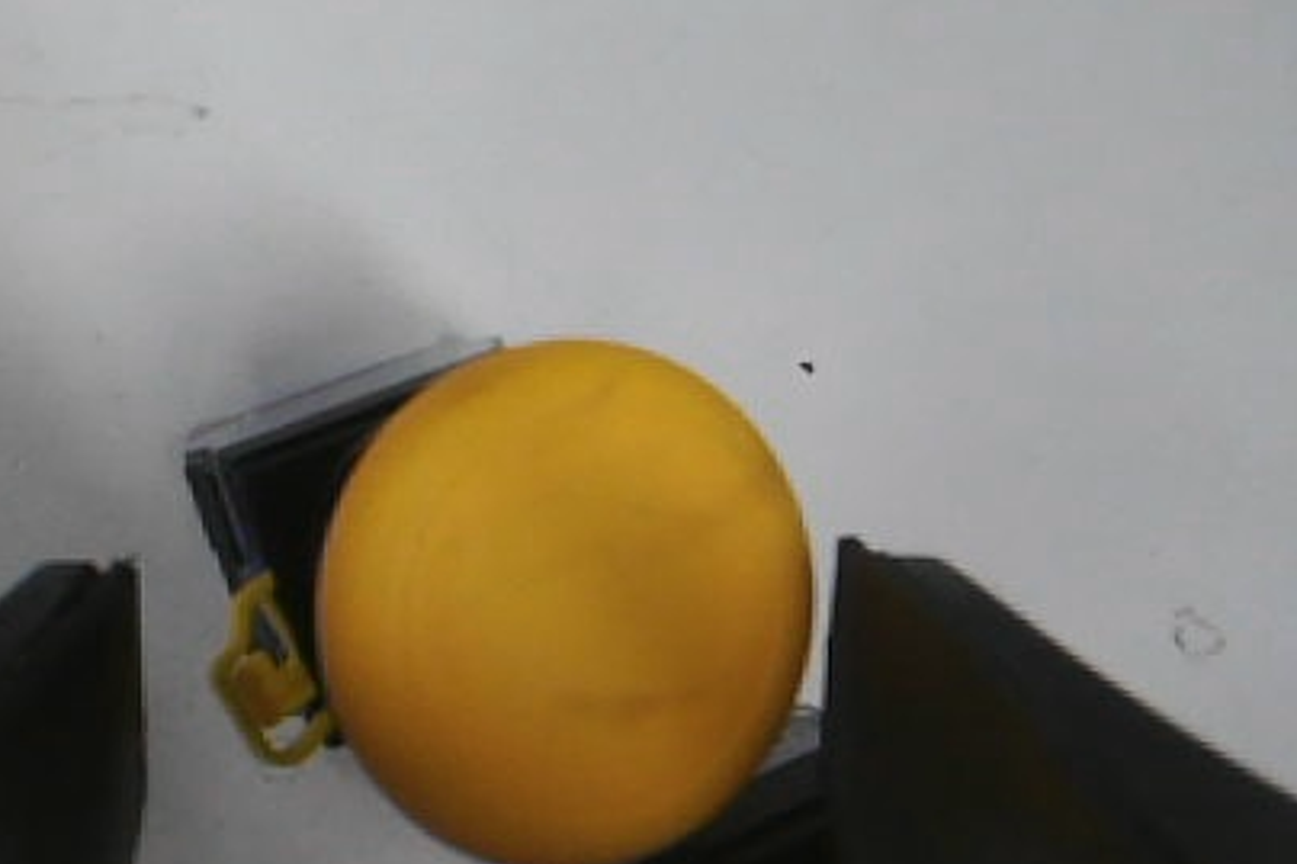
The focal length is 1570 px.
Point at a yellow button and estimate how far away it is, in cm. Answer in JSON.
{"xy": [563, 582], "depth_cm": 11.2}
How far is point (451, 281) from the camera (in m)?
0.184
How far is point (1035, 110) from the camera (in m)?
0.210
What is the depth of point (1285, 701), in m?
0.221
